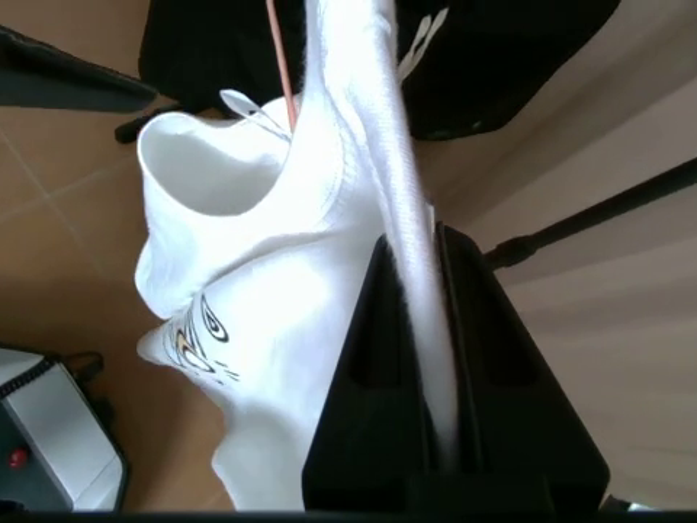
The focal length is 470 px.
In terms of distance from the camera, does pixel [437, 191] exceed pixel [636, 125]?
yes
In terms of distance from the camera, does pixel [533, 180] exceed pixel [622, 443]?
no
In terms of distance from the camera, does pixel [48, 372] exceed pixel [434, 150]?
no
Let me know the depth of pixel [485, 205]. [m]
1.21 m
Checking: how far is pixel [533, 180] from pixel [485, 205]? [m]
0.21 m
